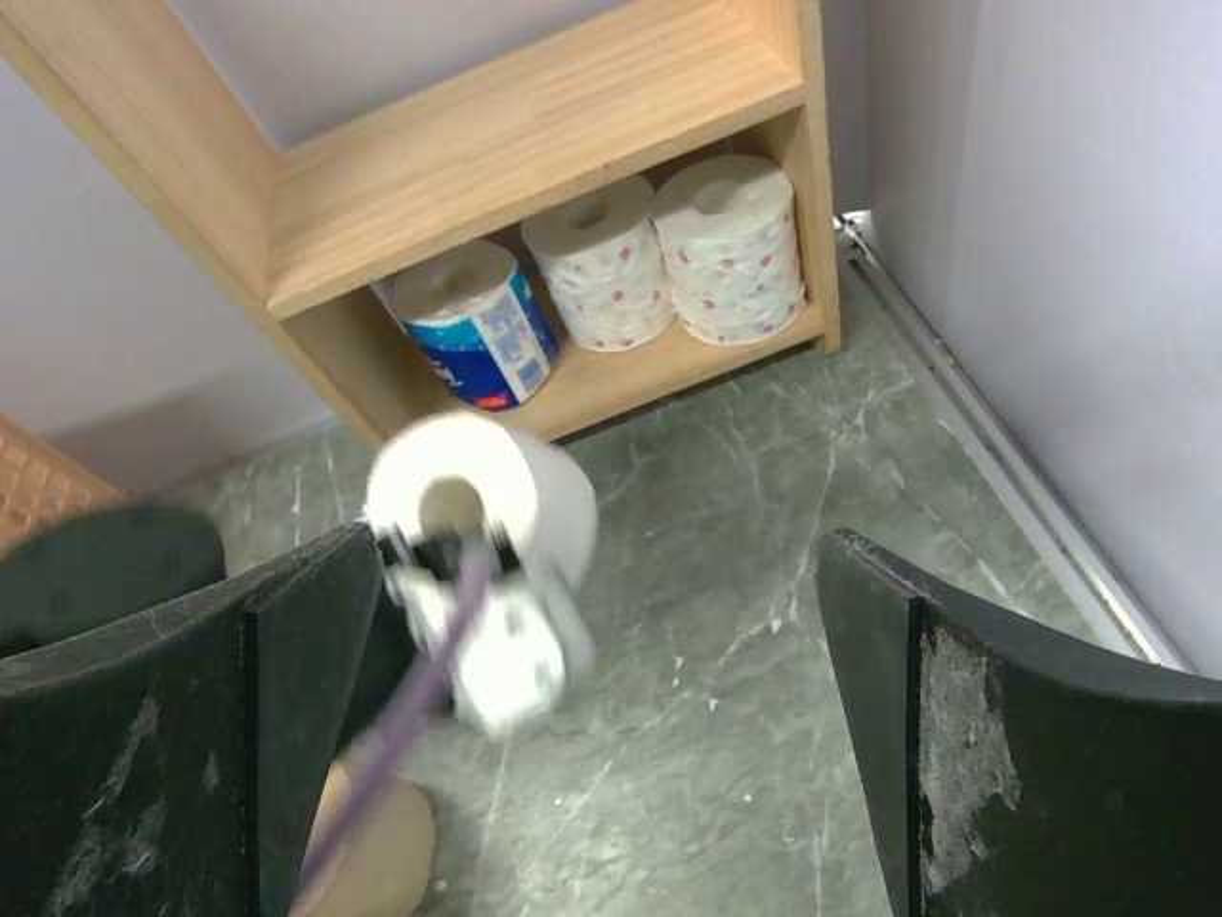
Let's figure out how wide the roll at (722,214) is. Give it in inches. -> About 4.0 inches
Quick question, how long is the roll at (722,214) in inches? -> About 5.9 inches
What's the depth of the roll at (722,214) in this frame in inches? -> About 22.3 inches
